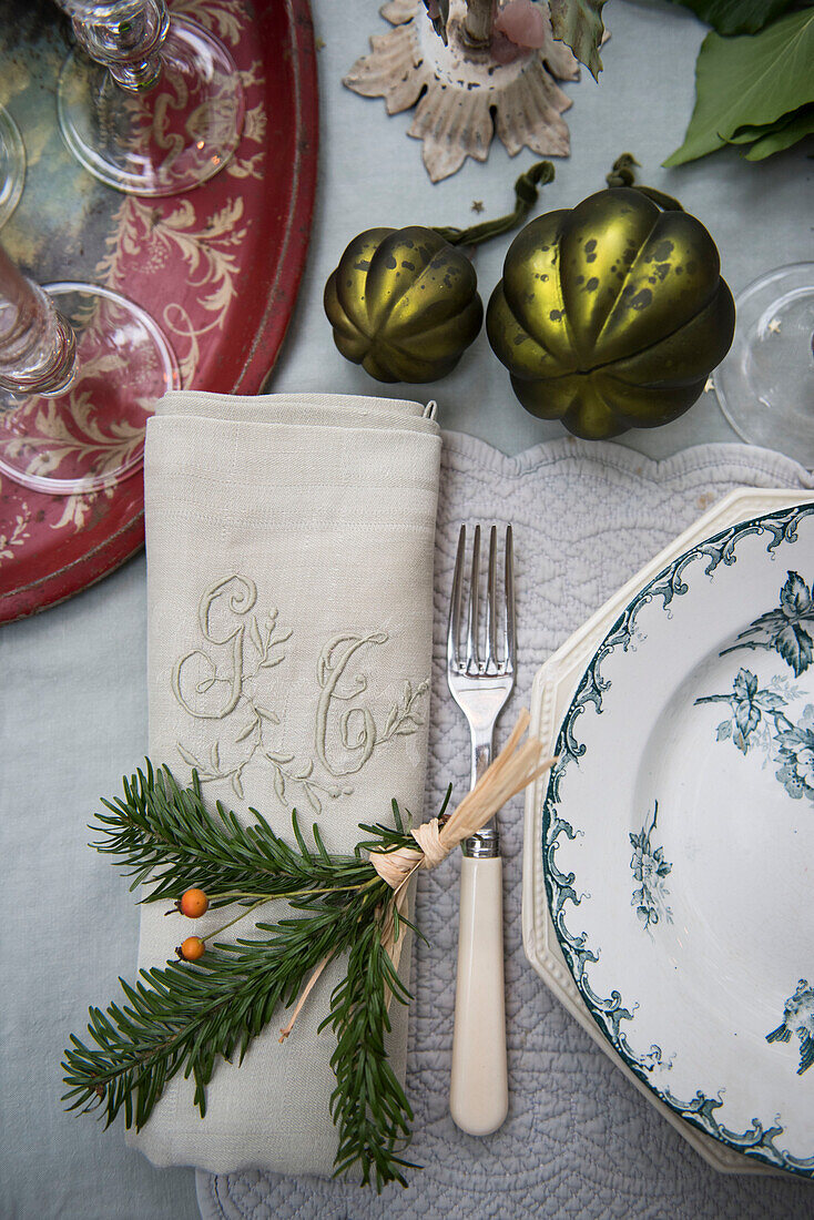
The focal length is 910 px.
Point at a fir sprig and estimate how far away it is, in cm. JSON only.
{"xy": [250, 966], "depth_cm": 28.6}
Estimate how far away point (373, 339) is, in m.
0.313
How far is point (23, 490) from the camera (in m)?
0.344
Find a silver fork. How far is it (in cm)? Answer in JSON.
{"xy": [481, 853], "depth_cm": 31.3}
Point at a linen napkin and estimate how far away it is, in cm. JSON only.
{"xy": [287, 684], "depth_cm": 31.9}
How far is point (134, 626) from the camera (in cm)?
35.3
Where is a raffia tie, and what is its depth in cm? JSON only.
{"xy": [448, 836], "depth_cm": 26.8}
